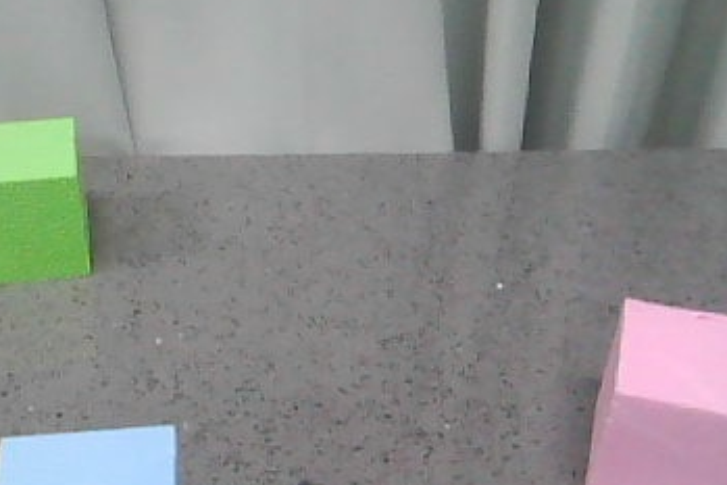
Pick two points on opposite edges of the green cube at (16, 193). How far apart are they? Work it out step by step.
Actual size ≈ 8.1 cm
Opposite edges: (11, 123), (24, 279)
Size in pixels = sqrt((24 - 11)^2 + (279 - 123)^2) = 157 px
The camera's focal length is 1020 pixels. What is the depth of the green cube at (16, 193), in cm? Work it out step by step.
Distance = focal length * actual size / size in pixels = 1020 * 8.1 / 157 = 52.6 cm
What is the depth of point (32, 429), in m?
0.444
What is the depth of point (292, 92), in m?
0.611
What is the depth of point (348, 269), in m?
0.533
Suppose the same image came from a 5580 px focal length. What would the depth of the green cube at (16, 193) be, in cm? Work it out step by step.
Distance = focal length * actual size / size in pixels = 5580 * 8.1 / 157 = 287.9 cm
